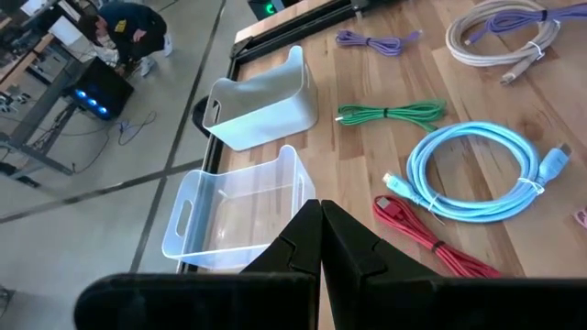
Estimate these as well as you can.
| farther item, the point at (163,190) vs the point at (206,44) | the point at (206,44) |
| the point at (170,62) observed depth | 3.5 m |
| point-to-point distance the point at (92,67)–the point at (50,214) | 1.6 m |
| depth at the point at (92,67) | 3.2 m |
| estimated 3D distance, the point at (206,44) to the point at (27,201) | 2.5 m |
